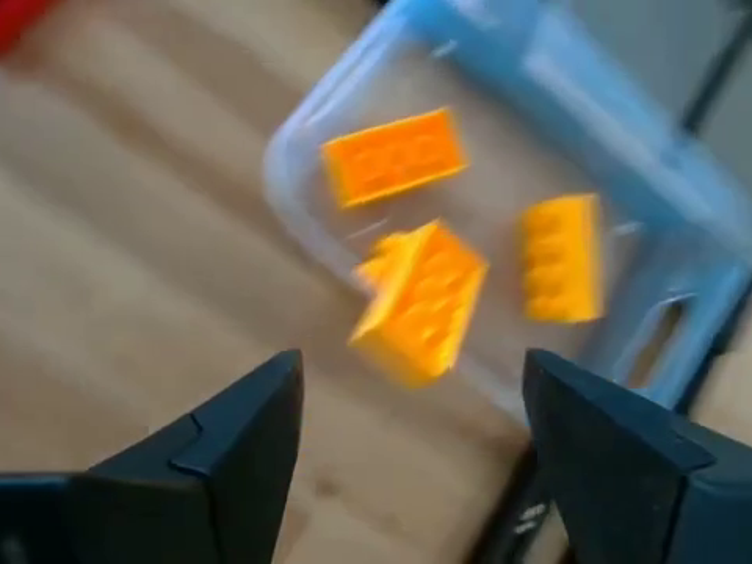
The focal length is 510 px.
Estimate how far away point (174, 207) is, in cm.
24.8
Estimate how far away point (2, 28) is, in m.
0.225
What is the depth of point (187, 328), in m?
0.247
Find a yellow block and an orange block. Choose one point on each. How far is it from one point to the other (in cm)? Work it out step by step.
Yellow block: at (561, 220), depth ≈ 26.9 cm
Orange block: at (398, 155), depth ≈ 25.2 cm
Gap in the image plane ≈ 9.2 cm
Depth gap = 26.9 - 25.2 = 1.7 cm
Straight-line distance = √(gap in the image plane² + depth gap²) = √(9.2² + 1.7²) = 9.4 cm
